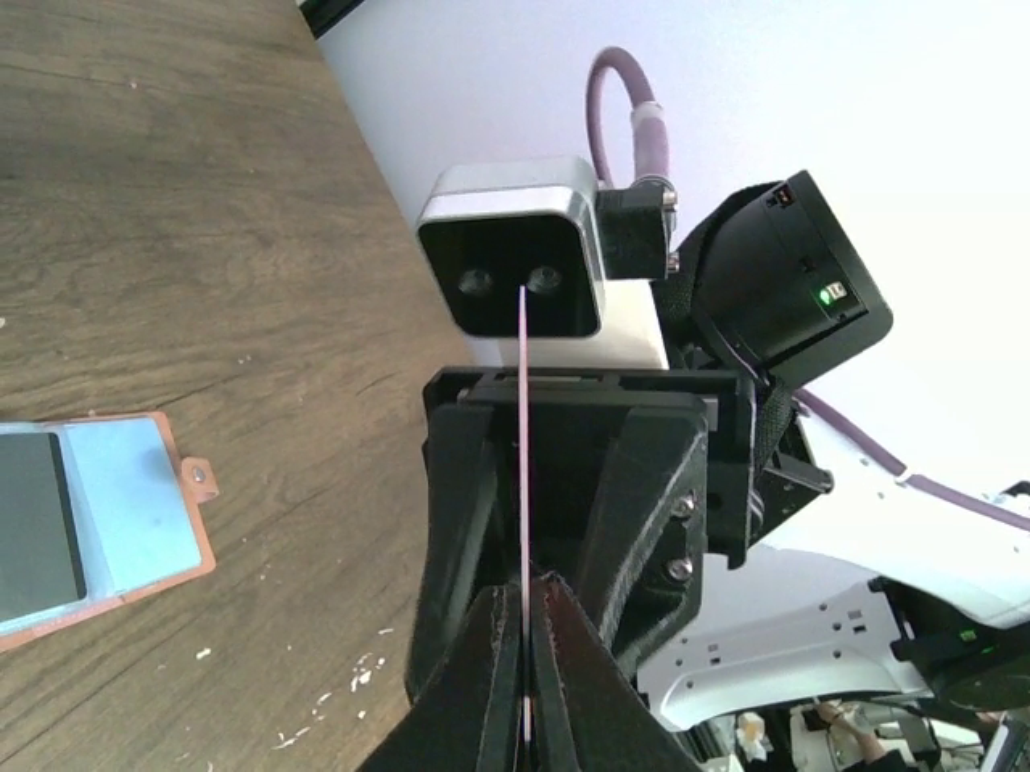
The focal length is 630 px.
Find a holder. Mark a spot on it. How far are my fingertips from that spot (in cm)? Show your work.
Where the fingertips would meet: at (525, 621), depth ~ 9.5 cm
Holder: at (97, 525), depth ~ 32.9 cm
Forward = object depth - fingertip depth = 32.9 - 9.5 = 23.4 cm
Right of the fingertips ~ -22.4 cm
Down from the fingertips ~ 3.6 cm
Total distance = sqrt(forward**2 + right**2 + down**2) = sqrt(23.4**2 + (-22.4)**2 + 3.6**2) = 32.6 cm
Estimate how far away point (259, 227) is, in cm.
53.8
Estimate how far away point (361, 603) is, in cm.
48.1
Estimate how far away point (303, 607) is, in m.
0.434
